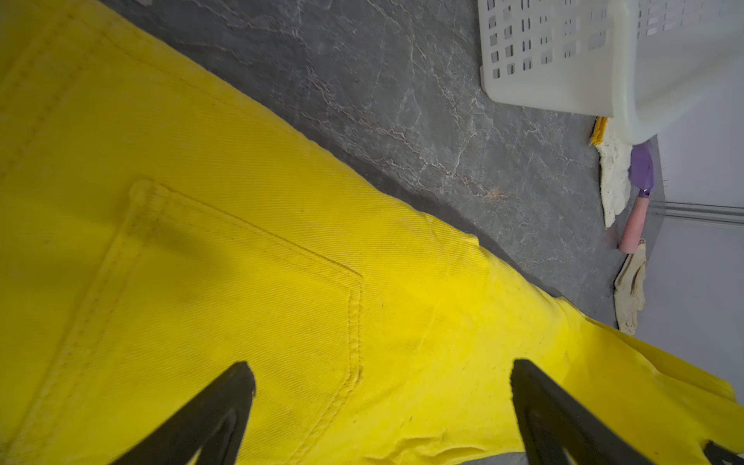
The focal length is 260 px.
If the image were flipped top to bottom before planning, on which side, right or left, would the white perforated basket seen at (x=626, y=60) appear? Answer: right
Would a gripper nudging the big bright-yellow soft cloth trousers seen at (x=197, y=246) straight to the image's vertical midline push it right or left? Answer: right
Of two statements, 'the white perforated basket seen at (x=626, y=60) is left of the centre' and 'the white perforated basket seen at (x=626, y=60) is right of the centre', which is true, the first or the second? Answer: the second
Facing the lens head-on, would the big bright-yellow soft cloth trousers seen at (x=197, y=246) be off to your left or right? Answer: right
